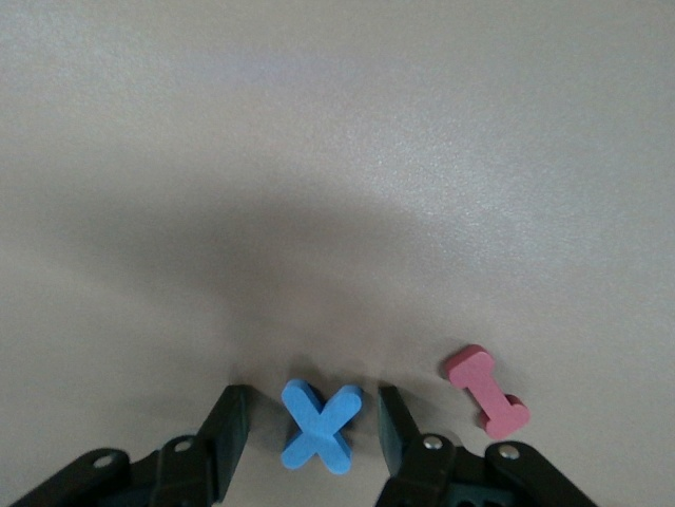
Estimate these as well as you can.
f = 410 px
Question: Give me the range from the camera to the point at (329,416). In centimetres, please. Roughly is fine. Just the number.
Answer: 14

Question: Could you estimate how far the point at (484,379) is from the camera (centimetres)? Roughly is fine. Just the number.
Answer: 14

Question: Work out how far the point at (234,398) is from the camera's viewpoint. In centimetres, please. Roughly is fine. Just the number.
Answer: 15

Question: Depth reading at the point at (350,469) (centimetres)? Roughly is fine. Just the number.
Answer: 16

